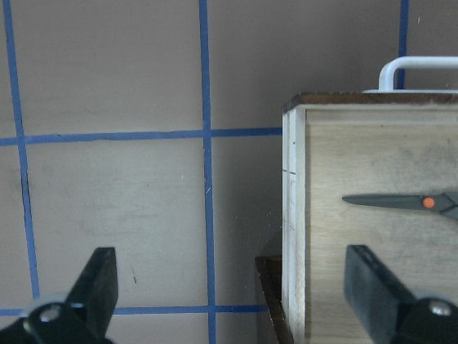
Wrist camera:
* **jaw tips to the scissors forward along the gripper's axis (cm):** 20.8
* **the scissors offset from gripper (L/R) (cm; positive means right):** 21.7
